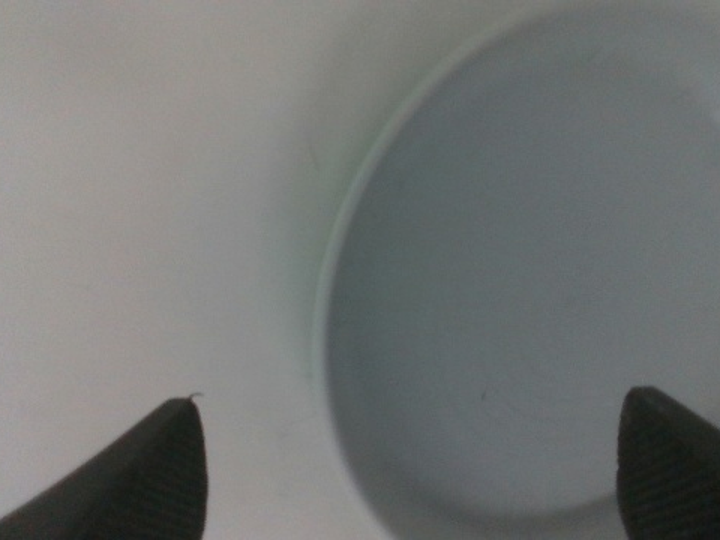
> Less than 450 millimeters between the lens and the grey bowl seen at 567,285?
yep
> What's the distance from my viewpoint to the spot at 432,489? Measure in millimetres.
about 223 millimeters
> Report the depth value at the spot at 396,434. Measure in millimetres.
about 216 millimeters
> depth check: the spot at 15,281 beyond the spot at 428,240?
nope
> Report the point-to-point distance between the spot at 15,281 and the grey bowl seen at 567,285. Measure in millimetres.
about 163 millimeters
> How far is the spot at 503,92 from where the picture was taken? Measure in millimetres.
about 205 millimeters
